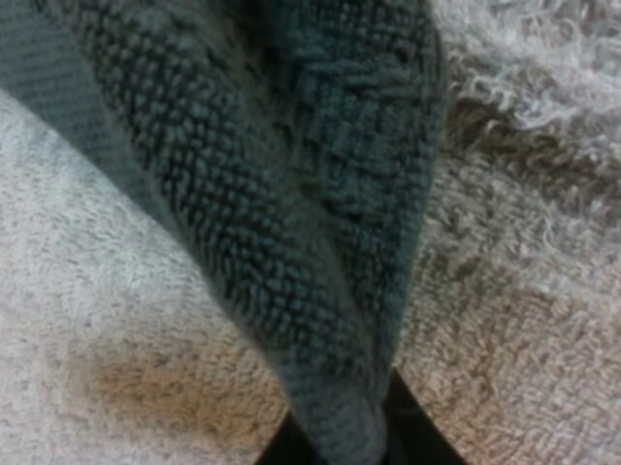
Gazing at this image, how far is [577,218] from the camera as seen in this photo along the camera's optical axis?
11.6cm

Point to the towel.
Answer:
(292, 214)

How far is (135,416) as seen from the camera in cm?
14.2

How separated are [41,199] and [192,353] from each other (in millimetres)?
47

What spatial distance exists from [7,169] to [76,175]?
16mm

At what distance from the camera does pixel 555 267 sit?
0.391 ft

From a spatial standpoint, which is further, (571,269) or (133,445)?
(133,445)

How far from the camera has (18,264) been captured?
13.4 centimetres

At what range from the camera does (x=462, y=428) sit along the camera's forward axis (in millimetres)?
133

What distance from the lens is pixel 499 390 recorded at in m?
0.129

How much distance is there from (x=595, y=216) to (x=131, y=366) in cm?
10.5

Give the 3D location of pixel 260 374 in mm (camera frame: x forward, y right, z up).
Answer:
(135, -13, -30)

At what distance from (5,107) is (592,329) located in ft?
0.423

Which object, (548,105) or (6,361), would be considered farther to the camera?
(6,361)

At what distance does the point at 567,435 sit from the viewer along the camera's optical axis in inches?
5.11

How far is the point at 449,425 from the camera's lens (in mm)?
133

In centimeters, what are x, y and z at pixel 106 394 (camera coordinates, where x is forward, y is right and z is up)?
(14.2, -5.0, -3.7)
